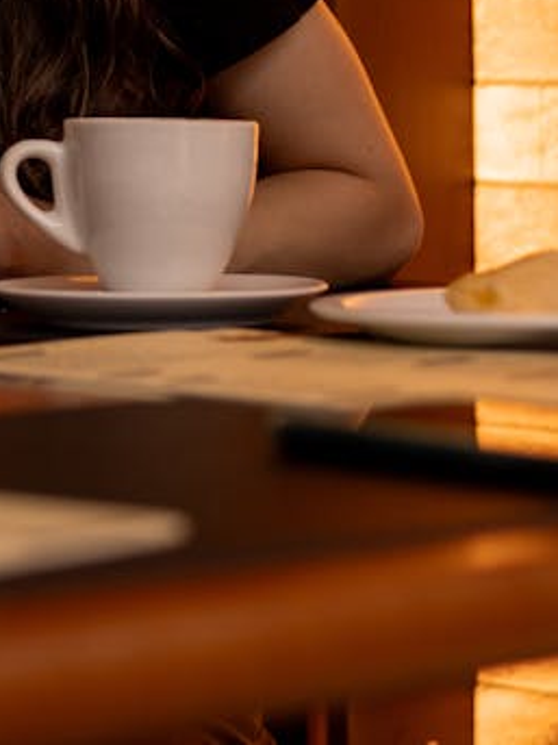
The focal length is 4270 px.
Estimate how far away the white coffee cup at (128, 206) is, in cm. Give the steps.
Edge pixels: (0, 177), (256, 177)
True size: about 11.4 cm
Apparent size = 256 - 0 = 256 px
Distance = focal length * true size / apparent size = 4270 * 11.4 / 256 = 190.1 cm
